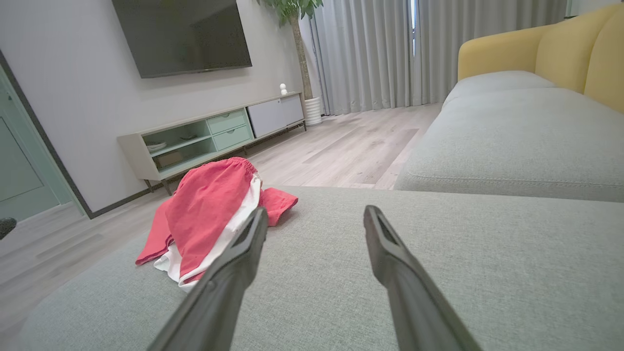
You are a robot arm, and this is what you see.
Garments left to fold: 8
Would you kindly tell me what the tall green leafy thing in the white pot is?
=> It is a potted plant.
Check which of the garment located at column 210, row 214 and the TV cabinet located at column 214, row 139 is farther from the camera. Tell me briefly.
=> The TV cabinet lies farther out.
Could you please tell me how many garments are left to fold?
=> There are 8 garments left to fold.
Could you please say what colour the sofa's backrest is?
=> The sofa's backrest is yellow.
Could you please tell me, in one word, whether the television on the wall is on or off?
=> Off
